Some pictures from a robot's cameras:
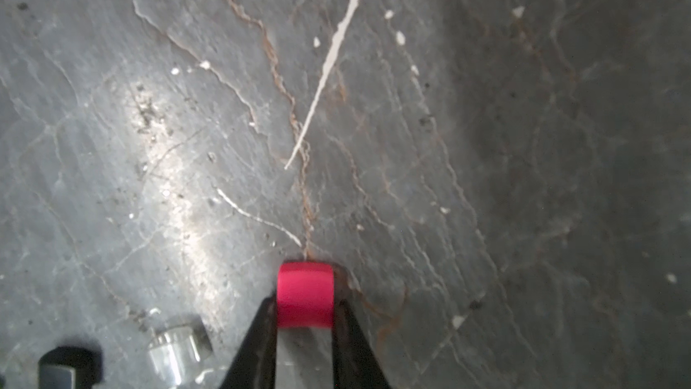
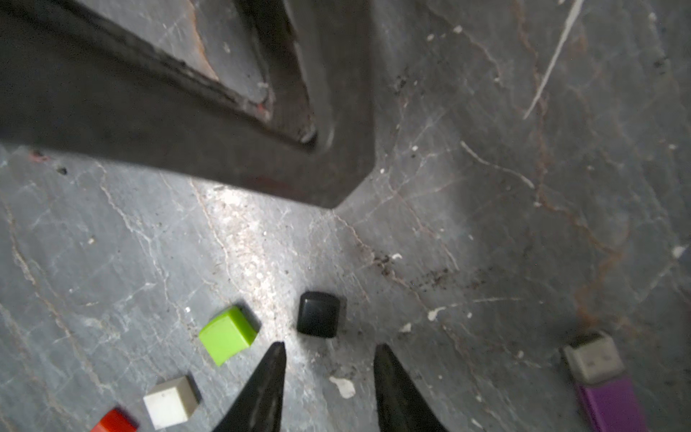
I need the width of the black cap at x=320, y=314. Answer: 0.7 in
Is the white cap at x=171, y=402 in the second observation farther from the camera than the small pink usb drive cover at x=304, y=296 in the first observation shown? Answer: yes
